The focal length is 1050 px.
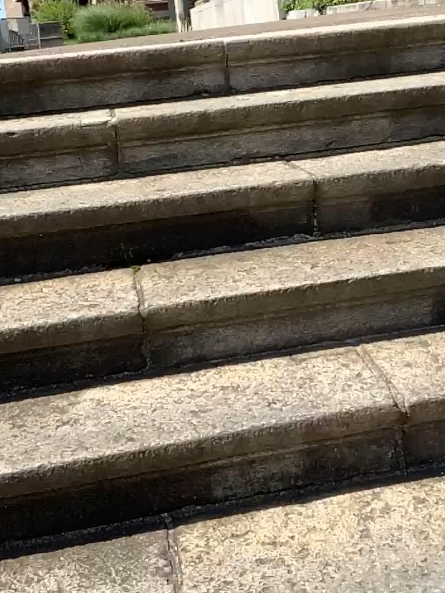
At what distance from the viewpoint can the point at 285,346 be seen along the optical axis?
202cm

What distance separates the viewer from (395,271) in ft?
6.75

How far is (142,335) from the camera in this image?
6.62 feet

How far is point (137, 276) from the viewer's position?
6.86ft

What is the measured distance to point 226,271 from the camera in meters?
2.07

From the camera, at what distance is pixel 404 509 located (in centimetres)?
167

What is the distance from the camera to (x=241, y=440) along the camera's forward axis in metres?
1.73

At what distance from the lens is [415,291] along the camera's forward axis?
2068 mm
